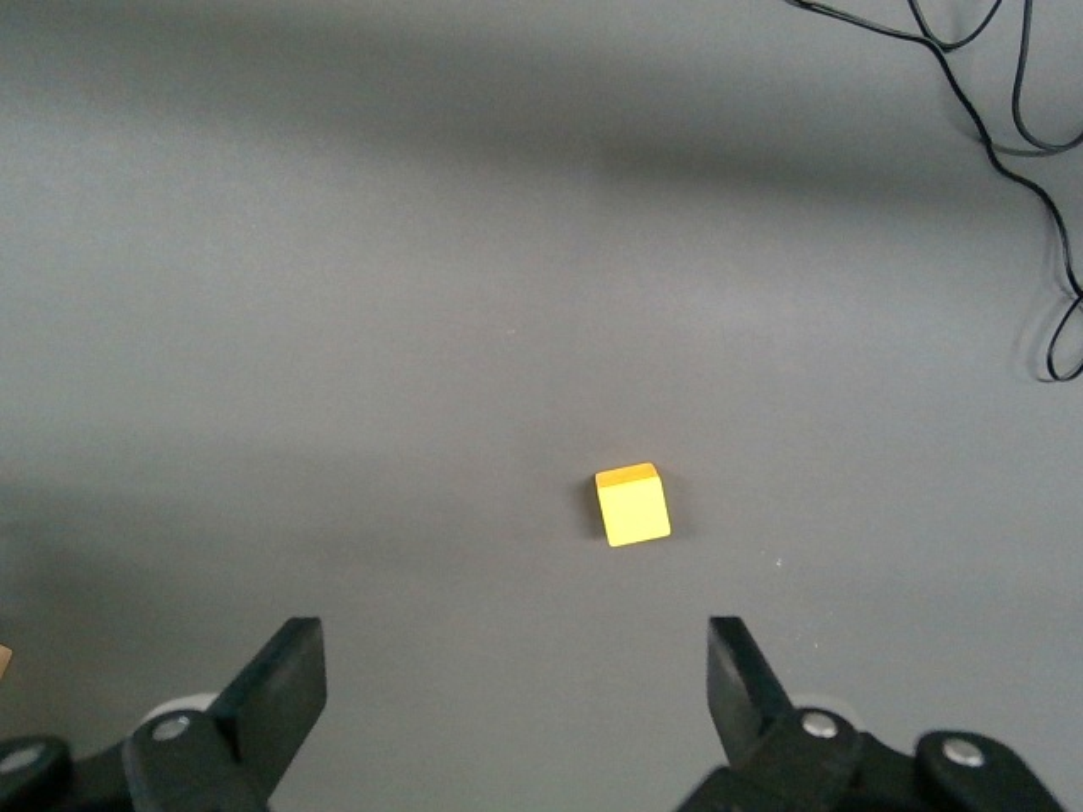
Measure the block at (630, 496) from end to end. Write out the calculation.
True size ≈ 6.2 cm
Endpoints: (625, 467), (640, 542)
Size in pixels = sqrt((640 - 625)^2 + (542 - 467)^2) = 76 px
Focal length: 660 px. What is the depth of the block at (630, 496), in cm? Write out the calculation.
Depth = focal length * true size / size in pixels = 660 * 6.2 / 76 = 53.8 cm
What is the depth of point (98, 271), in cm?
54.4
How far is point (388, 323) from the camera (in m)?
0.547
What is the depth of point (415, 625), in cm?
59.0
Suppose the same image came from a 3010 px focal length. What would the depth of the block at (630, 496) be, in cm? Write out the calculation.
Depth = focal length * true size / size in pixels = 3010 * 6.2 / 76 = 245.6 cm
